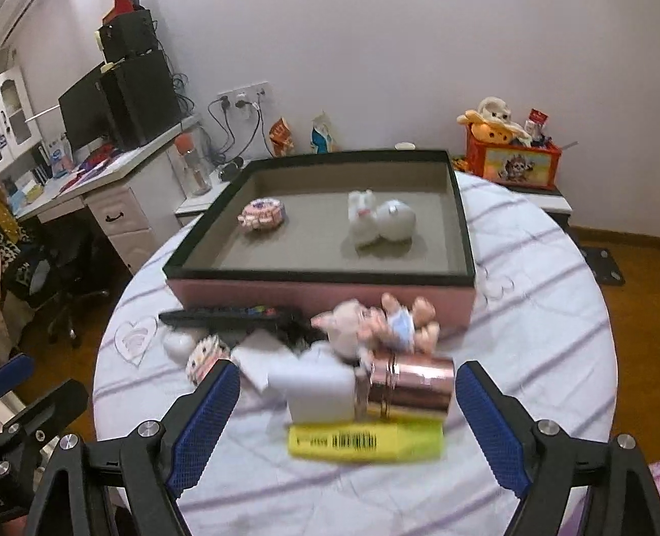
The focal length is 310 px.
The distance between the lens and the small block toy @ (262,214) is thirty-seven centimetres.
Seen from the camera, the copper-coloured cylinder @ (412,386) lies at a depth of seventeen centimetres.
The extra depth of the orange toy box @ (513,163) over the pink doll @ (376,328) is seventy centimetres.
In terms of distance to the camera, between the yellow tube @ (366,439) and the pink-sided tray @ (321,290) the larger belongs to the pink-sided tray.
